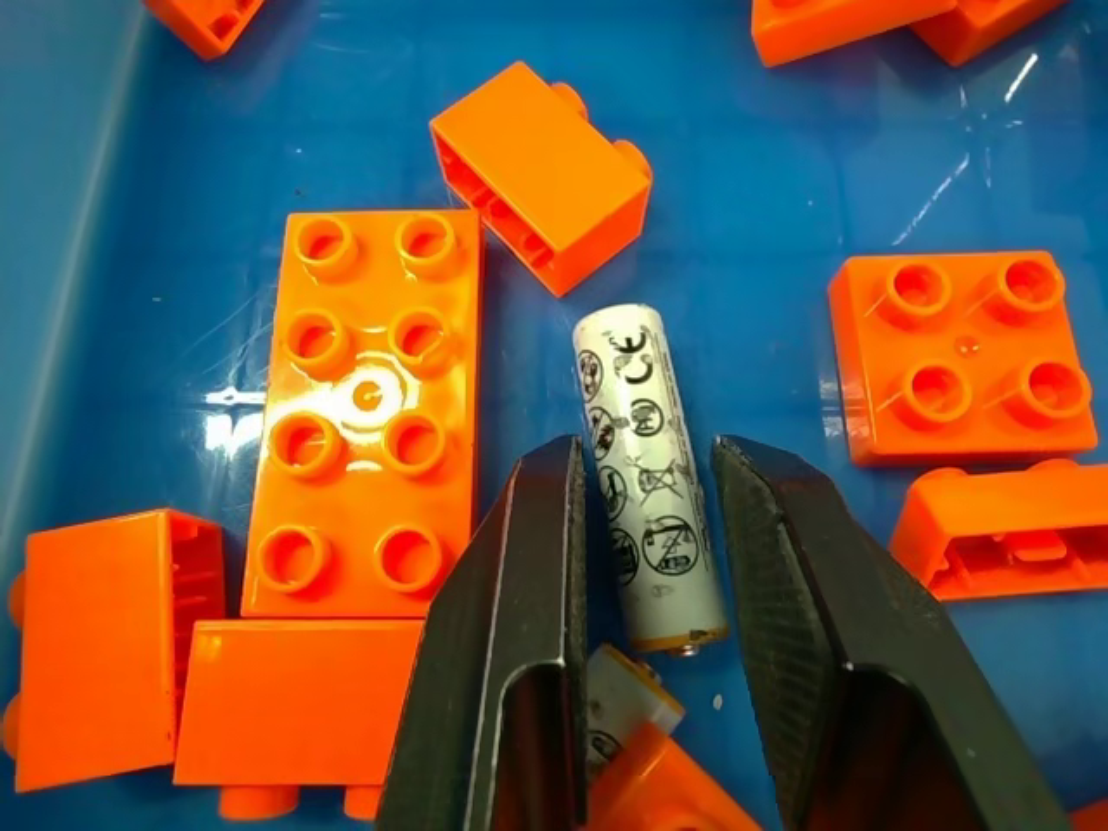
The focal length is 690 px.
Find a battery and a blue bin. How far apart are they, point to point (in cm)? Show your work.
Battery: at (644, 476), depth ≈ 9.8 cm
Blue bin: at (104, 208), depth ≈ 11.9 cm
Difference in the image plane ≈ 10.3 cm
Depth difference = 11.9 - 9.8 = 2.1 cm
Straight-line distance = sqrt(difference in the image plane^2 + depth difference^2) = sqrt(10.3^2 + 2.1^2) = 10.5 cm
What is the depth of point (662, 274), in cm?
11.7
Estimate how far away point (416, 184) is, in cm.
12.2
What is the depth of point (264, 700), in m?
0.081
